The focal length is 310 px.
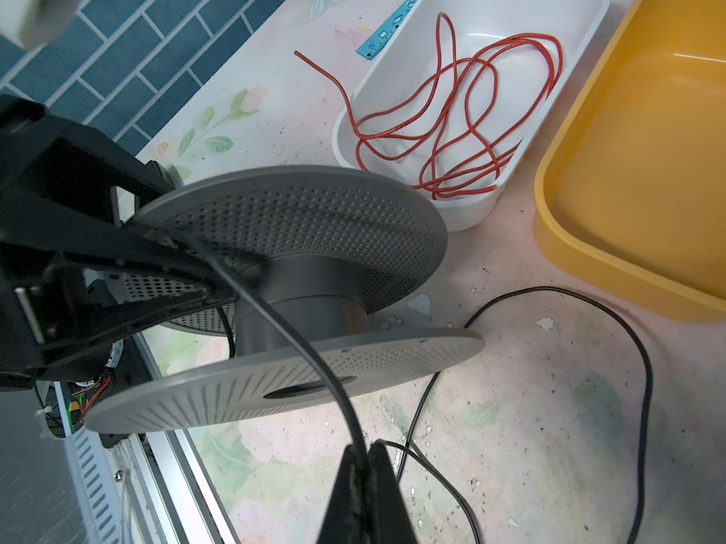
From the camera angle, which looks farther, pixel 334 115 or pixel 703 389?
pixel 334 115

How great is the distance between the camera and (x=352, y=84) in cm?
40.0

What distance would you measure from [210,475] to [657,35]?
0.546 meters

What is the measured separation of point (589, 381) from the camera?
0.738ft

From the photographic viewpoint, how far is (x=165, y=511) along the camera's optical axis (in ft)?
0.930

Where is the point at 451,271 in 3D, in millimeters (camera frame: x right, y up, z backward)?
(81, 0, -282)

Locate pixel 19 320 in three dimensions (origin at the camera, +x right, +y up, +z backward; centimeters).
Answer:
(-11.9, -1.6, -10.5)

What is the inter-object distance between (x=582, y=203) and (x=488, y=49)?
19.8 centimetres

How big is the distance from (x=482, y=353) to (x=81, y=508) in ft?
1.413

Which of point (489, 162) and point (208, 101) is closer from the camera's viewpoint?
point (489, 162)

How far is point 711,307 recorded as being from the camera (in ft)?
0.547

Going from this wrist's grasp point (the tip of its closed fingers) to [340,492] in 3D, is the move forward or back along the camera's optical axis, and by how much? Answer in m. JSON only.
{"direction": "back", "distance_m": 0.020}

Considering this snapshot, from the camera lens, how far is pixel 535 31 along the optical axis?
32.7 centimetres

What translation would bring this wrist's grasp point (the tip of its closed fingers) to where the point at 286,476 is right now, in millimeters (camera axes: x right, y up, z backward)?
(-66, -115, -171)

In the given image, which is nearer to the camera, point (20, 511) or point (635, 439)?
point (635, 439)

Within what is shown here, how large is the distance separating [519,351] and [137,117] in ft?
2.093

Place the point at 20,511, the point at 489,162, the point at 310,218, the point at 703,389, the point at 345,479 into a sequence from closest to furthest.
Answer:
the point at 345,479 < the point at 310,218 < the point at 703,389 < the point at 489,162 < the point at 20,511

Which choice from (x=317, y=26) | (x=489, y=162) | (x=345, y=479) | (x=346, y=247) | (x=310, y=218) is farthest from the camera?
(x=317, y=26)

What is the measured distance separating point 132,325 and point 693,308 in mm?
297

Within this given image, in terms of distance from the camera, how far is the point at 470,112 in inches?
12.98

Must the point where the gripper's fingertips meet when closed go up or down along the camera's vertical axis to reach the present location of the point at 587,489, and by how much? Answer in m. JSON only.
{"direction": "down", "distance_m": 0.085}

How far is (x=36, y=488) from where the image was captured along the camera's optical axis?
1.088 feet

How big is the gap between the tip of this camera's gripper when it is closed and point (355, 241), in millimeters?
97

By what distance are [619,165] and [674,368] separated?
0.159 metres

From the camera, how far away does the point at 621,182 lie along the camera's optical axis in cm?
26.3

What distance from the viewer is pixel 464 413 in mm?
240

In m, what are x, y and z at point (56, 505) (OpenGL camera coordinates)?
(-0.330, -0.234, -0.317)
